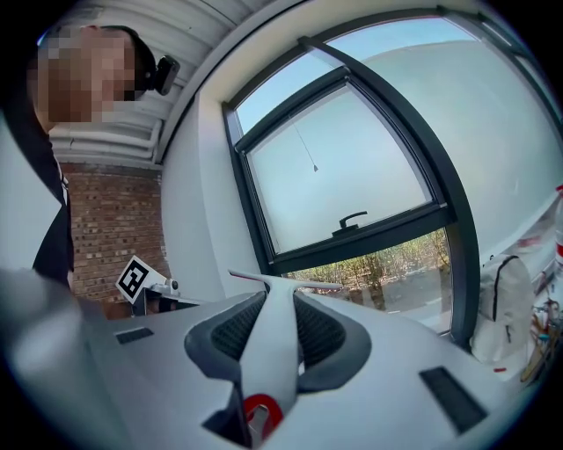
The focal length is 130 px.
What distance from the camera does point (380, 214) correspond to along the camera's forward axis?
1.616 feet

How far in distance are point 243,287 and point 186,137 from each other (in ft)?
3.94

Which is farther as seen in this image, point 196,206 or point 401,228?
point 196,206

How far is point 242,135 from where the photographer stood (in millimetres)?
993

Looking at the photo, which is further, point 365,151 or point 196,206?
point 196,206

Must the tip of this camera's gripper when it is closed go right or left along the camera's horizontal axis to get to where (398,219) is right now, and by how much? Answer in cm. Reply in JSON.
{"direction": "right", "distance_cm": 46.3}

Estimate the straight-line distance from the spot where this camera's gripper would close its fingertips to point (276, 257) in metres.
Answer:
0.63

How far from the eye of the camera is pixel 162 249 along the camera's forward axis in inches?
46.99

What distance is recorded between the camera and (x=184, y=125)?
0.94 m

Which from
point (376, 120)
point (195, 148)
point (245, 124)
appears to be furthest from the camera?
point (245, 124)

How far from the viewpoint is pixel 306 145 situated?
673mm

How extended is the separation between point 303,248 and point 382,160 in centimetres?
55.7

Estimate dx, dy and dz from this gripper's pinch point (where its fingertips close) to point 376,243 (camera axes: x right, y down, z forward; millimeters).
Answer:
(394, 20, 348)

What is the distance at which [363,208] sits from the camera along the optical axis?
53.4 centimetres

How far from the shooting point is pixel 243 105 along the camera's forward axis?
3.415 ft

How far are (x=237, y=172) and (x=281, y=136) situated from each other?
0.37m

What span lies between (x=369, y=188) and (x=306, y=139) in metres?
0.44

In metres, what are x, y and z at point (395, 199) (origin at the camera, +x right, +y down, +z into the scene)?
(0.497, -0.109, 0.457)

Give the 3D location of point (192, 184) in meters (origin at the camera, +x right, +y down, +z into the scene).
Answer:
(-0.508, -0.243, 0.680)

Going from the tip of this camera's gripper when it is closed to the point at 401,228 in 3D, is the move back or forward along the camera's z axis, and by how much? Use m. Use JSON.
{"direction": "forward", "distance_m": 0.293}

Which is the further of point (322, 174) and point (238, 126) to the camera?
point (238, 126)

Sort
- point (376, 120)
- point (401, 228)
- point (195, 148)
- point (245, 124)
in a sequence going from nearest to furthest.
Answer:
point (401, 228) → point (376, 120) → point (195, 148) → point (245, 124)

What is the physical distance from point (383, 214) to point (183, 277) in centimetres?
129.8

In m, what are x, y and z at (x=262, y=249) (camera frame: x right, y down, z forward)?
(-0.093, 0.134, 0.741)

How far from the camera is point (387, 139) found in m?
0.45

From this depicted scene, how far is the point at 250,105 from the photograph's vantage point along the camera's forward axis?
98.9 centimetres

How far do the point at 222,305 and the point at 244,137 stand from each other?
982 mm
